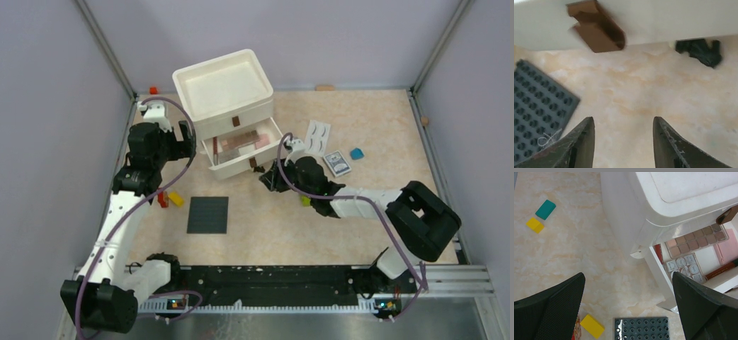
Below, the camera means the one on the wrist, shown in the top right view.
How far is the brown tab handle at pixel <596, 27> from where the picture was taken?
around 14.0 cm
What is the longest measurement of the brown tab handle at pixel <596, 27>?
around 3.7 cm
